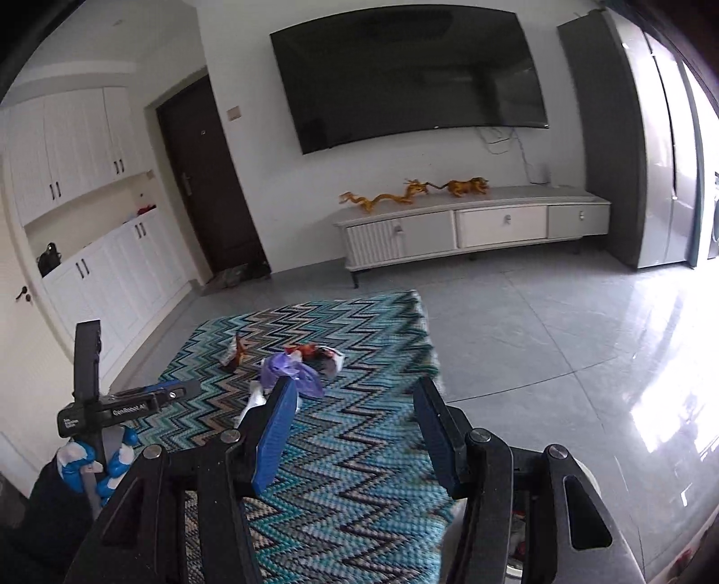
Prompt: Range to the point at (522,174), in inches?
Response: Depth: 55.2 in.

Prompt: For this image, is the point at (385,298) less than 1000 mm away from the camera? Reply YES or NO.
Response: YES

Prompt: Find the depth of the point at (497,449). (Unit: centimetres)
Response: I'd estimate 6.9 cm.

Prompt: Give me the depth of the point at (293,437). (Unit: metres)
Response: It's about 0.332 m away.

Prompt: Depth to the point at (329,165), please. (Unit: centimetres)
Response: 147.3 cm, roughly.

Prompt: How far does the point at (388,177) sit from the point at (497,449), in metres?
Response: Best guess: 1.662 m.

